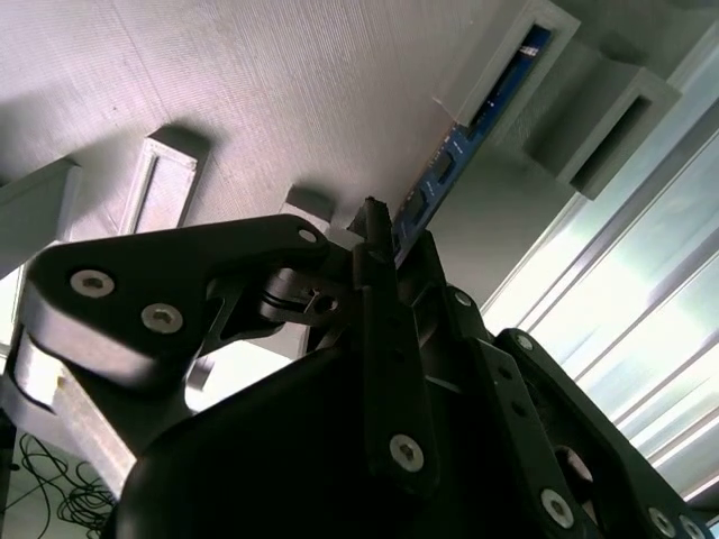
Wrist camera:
Prompt: Going by depth from the camera, is the grey printed holder at (x=163, y=189) the nearer one relative to the spot at (x=647, y=92)?
A. No
B. Yes
Response: A

Prompt: Going by depth from the camera, is the spot at (x=299, y=441) the nearer one relative to the spot at (x=210, y=234)?
A. No
B. Yes
Response: B

Prompt: Going by depth from the camera, is the spot at (x=192, y=425) the nearer one relative to the spot at (x=436, y=104)?
A. No
B. Yes
Response: B

Prompt: Say the depth of the spot at (x=383, y=429).
A. 15 cm
B. 7 cm
Response: B

Prompt: Could you estimate how far the spot at (x=106, y=243) is from the camera?
A. 8 cm
B. 17 cm
Response: A

